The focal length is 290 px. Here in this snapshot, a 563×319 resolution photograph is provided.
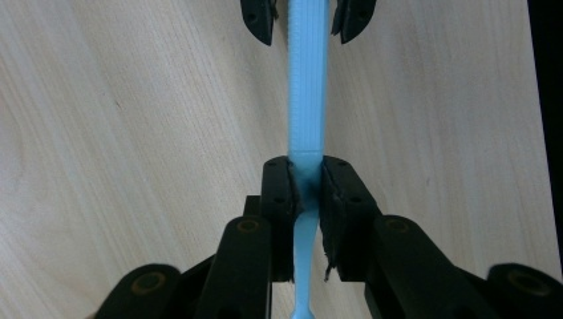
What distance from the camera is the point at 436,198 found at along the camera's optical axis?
5.78 inches

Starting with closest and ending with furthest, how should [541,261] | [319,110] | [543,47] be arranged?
[319,110] < [543,47] < [541,261]

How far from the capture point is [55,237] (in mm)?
151

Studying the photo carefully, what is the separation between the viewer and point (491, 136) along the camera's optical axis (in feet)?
0.459

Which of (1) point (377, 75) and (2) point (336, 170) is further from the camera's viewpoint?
(1) point (377, 75)

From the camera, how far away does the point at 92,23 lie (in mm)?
129

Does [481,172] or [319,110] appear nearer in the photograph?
[319,110]

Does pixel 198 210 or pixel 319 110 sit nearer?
pixel 319 110

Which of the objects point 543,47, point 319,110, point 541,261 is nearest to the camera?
point 319,110

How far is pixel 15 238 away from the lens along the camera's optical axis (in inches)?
5.95

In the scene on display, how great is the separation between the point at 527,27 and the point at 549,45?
14 mm

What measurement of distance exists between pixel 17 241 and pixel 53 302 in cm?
3.9

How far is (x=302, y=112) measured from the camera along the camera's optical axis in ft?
0.273

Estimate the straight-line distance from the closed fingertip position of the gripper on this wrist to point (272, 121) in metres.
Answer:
0.039

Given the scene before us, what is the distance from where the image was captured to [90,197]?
14.7 centimetres

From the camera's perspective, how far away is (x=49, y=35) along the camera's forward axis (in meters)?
0.130

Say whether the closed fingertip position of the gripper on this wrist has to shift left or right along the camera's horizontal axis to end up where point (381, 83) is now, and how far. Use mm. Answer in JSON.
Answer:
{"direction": "right", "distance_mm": 38}

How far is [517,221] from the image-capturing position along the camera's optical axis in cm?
14.9

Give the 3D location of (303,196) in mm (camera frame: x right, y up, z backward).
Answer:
(7, -11, -90)

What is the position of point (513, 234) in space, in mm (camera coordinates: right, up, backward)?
(122, -39, -151)

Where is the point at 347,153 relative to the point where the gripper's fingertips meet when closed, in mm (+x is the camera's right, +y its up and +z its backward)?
(23, 11, -28)

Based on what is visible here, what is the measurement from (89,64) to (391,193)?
158 millimetres

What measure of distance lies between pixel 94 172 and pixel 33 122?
36 millimetres

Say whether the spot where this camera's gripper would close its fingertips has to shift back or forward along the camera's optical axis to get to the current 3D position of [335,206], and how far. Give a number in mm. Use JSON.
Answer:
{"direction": "back", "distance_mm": 40}

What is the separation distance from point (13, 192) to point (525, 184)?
26.0 cm

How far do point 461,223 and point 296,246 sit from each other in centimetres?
10.5

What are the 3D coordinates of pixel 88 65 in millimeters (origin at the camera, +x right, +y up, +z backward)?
(-90, 44, -133)
